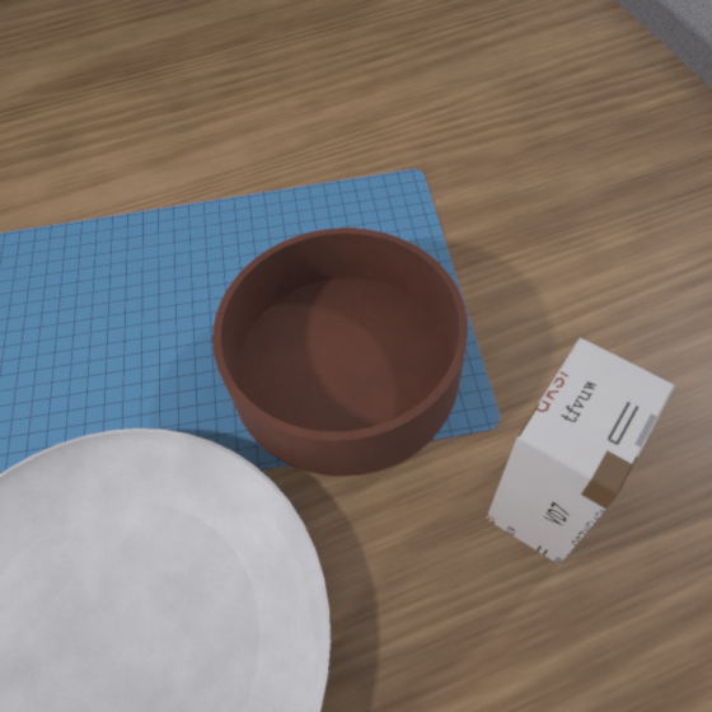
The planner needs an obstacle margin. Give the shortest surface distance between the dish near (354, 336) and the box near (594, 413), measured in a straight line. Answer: 46mm
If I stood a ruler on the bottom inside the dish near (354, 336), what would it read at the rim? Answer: 42mm
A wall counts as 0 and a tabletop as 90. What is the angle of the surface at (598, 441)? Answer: 90 degrees
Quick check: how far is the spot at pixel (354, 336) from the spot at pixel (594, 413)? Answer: 173mm
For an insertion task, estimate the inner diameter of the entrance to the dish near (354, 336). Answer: 129mm
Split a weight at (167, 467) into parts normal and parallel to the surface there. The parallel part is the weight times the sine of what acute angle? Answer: 23 degrees
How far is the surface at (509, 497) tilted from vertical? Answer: 0 degrees
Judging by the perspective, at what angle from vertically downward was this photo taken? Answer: 32 degrees
